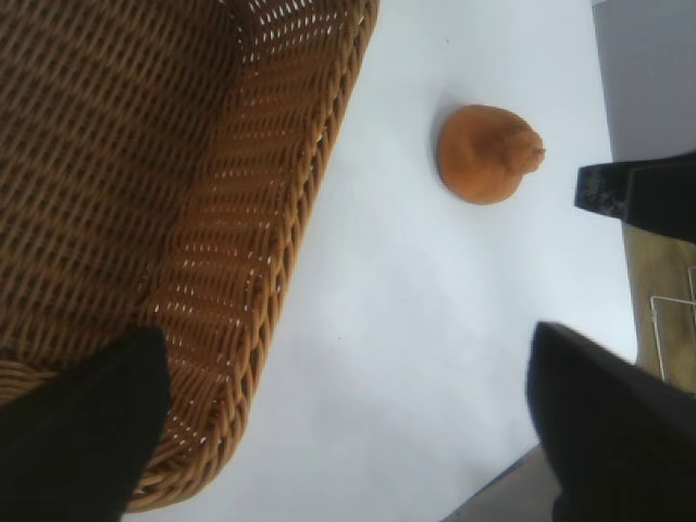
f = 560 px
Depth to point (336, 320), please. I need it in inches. 15.7 in or so.
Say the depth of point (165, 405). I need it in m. 0.122 m from the camera.
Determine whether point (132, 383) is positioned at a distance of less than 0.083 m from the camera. No
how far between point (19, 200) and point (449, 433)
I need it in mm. Around 366 mm.
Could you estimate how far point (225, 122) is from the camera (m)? Its depth is about 0.320 m.
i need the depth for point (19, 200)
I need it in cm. Somewhere near 25.9 cm.
